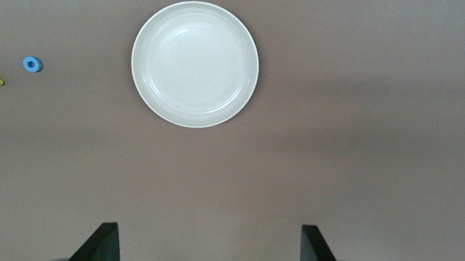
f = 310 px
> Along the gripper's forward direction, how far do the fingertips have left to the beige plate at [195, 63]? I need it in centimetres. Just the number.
35.6
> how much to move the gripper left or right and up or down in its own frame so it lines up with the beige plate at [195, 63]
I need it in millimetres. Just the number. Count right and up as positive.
(-47, 108)
